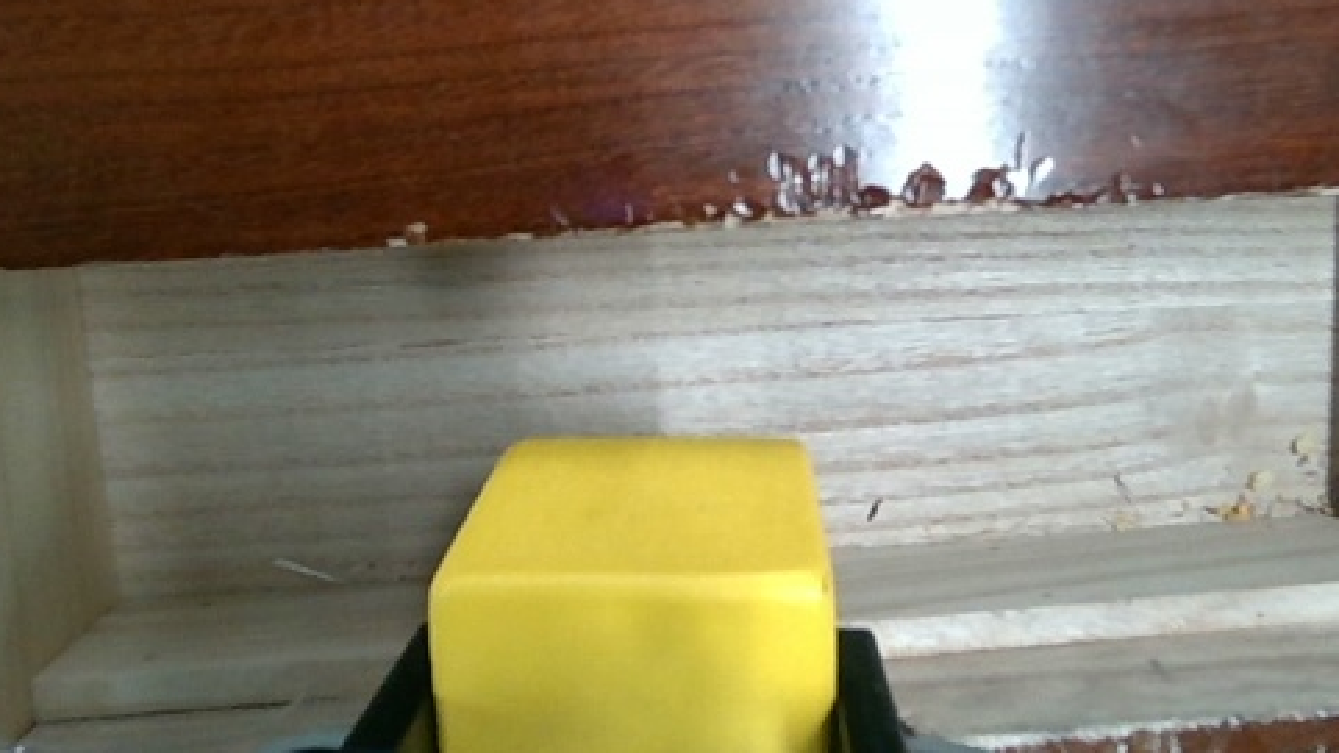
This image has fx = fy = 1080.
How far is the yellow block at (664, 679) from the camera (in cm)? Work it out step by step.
Real size ≈ 4.9 cm
Edge pixels: (434, 679), (834, 679)
Apparent size = 834 − 434 = 400 px
Distance = focal length × real size / apparent size = 1080 × 4.9 / 400 = 13.2 cm
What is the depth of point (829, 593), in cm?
13.4
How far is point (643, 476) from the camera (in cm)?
16.3
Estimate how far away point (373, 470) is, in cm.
24.9
